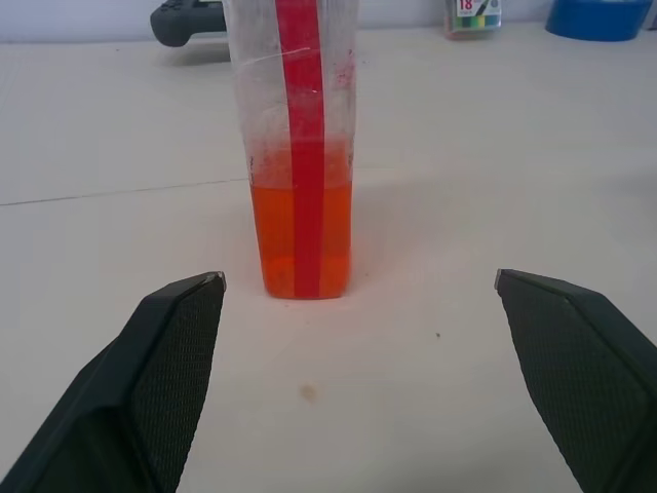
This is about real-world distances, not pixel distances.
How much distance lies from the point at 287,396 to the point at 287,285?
5.3cm

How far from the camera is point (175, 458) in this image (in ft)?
0.227

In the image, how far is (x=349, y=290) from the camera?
19.8 centimetres

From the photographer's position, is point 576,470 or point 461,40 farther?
point 461,40

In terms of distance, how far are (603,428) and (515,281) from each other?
3.7 cm

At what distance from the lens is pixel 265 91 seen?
0.470 ft

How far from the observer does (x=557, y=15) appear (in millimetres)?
564

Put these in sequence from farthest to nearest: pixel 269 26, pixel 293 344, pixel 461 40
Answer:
pixel 461 40 > pixel 293 344 > pixel 269 26

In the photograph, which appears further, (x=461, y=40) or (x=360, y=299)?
(x=461, y=40)

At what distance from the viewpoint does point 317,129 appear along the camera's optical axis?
0.152 m

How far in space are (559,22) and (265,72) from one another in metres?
0.603

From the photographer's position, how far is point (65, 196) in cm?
25.8

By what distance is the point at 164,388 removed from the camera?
67 mm

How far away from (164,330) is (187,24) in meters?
0.449

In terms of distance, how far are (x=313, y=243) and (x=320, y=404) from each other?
2.59 inches

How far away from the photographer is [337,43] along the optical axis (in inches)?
5.38

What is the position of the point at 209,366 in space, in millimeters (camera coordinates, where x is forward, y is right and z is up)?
(90, -26, -26)

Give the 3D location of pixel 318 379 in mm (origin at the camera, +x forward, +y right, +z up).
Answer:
(161, -4, -52)

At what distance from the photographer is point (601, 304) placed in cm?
7.4

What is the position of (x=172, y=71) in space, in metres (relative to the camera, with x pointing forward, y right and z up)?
(0.442, -0.172, 0.195)

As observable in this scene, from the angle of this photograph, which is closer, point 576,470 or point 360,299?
point 576,470

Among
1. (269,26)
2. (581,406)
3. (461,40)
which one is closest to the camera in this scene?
(581,406)

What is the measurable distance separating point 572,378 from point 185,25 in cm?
47.5
